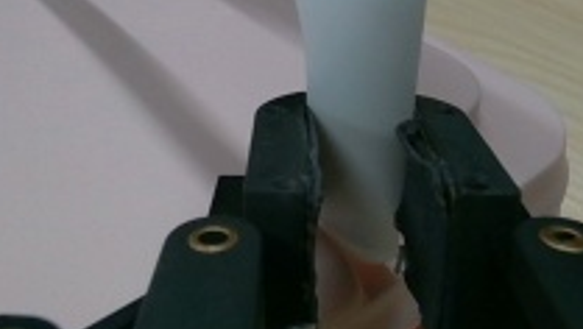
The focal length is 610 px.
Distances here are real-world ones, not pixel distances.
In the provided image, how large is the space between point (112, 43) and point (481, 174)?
0.455 ft

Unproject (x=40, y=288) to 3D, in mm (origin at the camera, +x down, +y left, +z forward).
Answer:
(20, 41, 101)

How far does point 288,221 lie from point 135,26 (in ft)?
0.441

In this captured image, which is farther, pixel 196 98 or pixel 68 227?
pixel 196 98

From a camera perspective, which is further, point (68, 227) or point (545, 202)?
point (545, 202)

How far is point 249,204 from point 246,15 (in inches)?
5.10

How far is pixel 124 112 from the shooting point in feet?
0.528

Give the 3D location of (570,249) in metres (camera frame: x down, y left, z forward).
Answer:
(0.010, -0.032, 0.069)

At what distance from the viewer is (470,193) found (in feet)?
0.243

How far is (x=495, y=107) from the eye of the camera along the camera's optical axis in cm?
16.1

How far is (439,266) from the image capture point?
0.256ft

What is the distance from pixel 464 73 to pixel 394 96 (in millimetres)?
84

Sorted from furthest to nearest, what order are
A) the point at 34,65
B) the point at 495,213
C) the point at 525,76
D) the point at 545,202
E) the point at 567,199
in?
the point at 525,76
the point at 567,199
the point at 34,65
the point at 545,202
the point at 495,213

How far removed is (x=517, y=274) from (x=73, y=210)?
0.284 feet

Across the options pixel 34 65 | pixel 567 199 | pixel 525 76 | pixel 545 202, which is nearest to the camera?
pixel 545 202

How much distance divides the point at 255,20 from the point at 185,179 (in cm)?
8.0

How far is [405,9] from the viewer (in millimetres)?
83

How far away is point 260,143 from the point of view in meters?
0.088

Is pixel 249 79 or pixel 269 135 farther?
pixel 249 79

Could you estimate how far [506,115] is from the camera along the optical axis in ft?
0.521

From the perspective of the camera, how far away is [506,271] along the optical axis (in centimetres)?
7.6

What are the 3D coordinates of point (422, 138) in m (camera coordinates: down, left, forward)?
(-0.004, -0.019, 0.089)

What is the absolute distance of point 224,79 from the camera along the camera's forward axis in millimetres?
168
